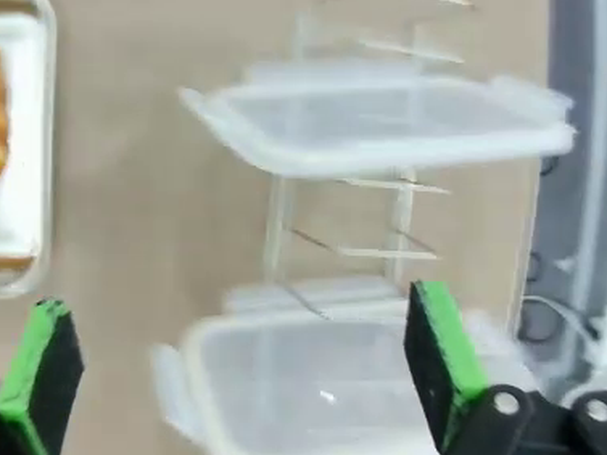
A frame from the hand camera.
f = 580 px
Q: What depth would a depth sensor at the camera report for point <396, 190>? Tell me briefly.
A: 41.8 centimeters, roughly.
Q: What depth would a depth sensor at the camera report for point <453, 221>? Tell me briefly.
A: 43.5 centimeters, roughly.
Q: What depth would a depth sensor at the camera report for point <321, 438>? Tell me briefly.
A: 29.0 centimeters, roughly.
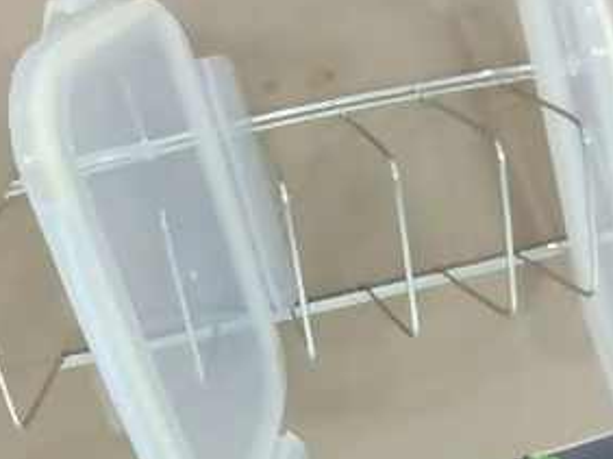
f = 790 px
Q: What depth would a depth sensor at the camera report for point <331, 118>? Tell me briefly.
A: 35.4 centimeters, roughly.
Q: What depth would a depth sensor at the camera report for point <540, 196>? Tell me briefly.
A: 37.6 centimeters, roughly.
Q: What depth would a depth sensor at the camera report for point <420, 360>? Tell me briefly.
A: 38.9 centimeters, roughly.
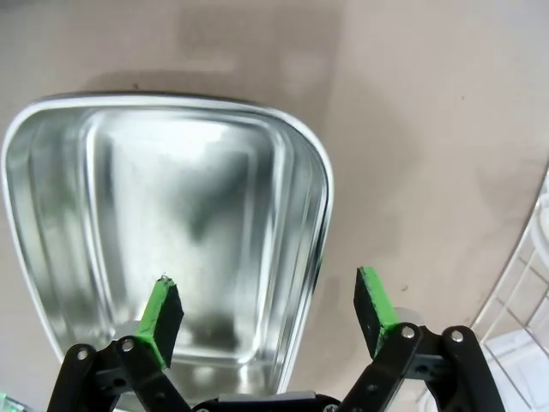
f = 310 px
Q: What depth would a depth sensor at the camera report for point <21, 103>? Tell me briefly.
A: 12.8 centimeters, roughly.
Q: What depth would a depth sensor at the camera report for point <470, 212>? Tell me briefly.
A: 16.9 centimeters, roughly.
Q: What depth would a depth sensor at the camera report for point <140, 37>? Tell me briefly.
A: 12.2 centimeters, roughly.
